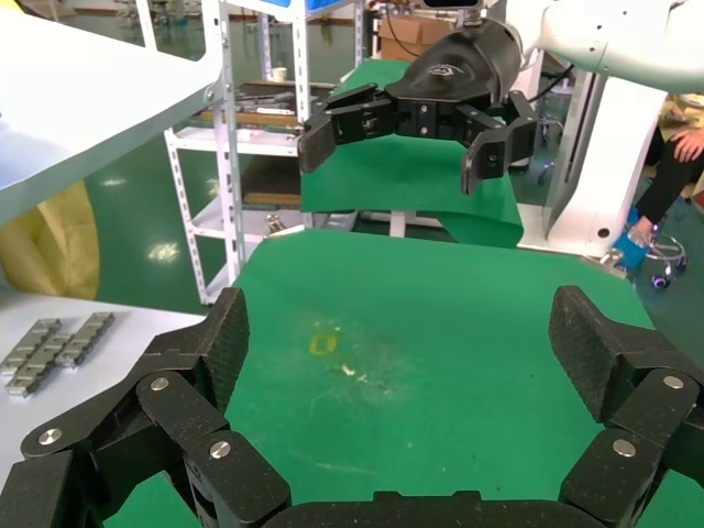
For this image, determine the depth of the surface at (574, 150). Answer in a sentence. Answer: Measured from the camera, the surface at (574, 150) is 175.4 centimetres away.
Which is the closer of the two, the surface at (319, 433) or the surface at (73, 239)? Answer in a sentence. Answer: Depth-wise, of the surface at (319, 433) and the surface at (73, 239), the nearer is the surface at (319, 433).
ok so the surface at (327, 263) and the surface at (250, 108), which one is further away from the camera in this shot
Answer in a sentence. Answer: Comparing the surface at (327, 263) with the surface at (250, 108), the object at greater depth is the surface at (250, 108).
